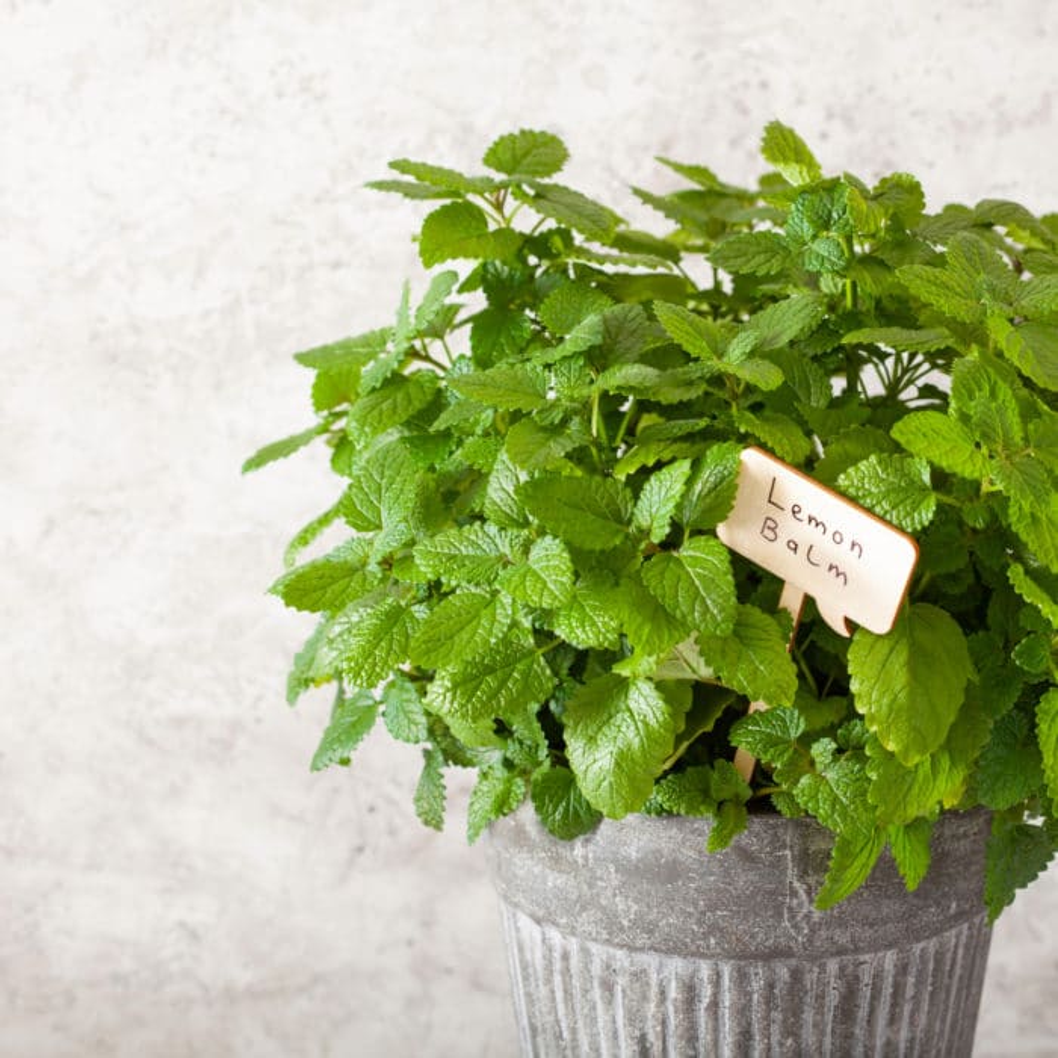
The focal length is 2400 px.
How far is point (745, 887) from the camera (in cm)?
86.2
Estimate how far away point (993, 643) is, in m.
0.845
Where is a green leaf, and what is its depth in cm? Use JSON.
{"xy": [910, 680], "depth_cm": 79.4}
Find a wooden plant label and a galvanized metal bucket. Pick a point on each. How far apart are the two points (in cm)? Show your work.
Wooden plant label: pixel (819, 544), depth ≈ 80.9 cm
Galvanized metal bucket: pixel (738, 942), depth ≈ 87.2 cm
Difference across the image ≈ 14.6 cm
Depth difference = 87.2 - 80.9 = 6.3 cm
Total distance = √(difference across the image² + depth difference²) = √(14.6² + 6.3²) = 15.9 cm
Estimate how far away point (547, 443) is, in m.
0.837
